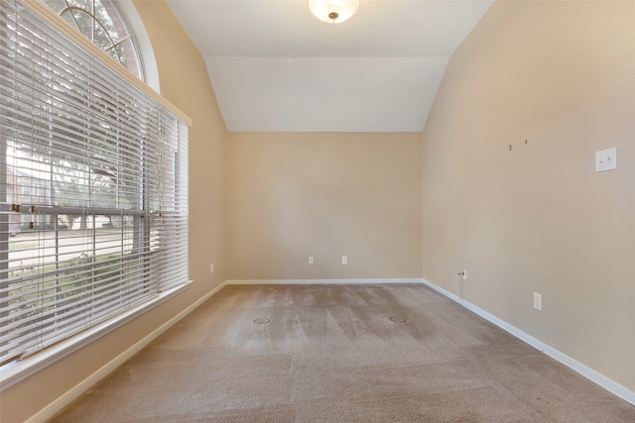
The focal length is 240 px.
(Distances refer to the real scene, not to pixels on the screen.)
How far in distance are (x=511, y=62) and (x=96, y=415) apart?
368 centimetres

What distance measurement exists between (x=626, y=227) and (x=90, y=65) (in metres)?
3.19

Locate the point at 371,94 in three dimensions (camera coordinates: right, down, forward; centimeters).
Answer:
(74, -160, 332)

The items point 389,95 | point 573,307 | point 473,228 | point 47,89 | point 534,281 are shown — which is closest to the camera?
point 47,89

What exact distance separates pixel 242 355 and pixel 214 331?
51cm

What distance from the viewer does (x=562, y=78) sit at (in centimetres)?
166

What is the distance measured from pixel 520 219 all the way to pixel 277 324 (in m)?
2.30

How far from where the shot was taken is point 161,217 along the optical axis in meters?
2.14

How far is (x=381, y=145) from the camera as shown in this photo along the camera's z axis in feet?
12.4

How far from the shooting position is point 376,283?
12.1 feet

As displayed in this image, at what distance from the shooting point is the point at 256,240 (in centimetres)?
371

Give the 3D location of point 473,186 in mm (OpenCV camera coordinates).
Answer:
(1651, -262, 2576)

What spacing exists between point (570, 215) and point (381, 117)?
8.33ft

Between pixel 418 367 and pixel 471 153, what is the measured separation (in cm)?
215

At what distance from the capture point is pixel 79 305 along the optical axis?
4.74 ft

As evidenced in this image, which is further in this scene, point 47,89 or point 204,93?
point 204,93

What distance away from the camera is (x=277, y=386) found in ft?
4.73

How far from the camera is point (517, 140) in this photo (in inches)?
80.1

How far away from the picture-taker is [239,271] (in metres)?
3.68

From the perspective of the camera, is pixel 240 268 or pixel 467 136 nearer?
pixel 467 136

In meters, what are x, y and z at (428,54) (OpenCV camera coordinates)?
(1.31, -1.86, 2.89)

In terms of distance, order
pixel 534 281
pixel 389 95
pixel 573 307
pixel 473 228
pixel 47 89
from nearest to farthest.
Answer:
1. pixel 47 89
2. pixel 573 307
3. pixel 534 281
4. pixel 473 228
5. pixel 389 95

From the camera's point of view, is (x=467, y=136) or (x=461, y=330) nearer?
(x=461, y=330)
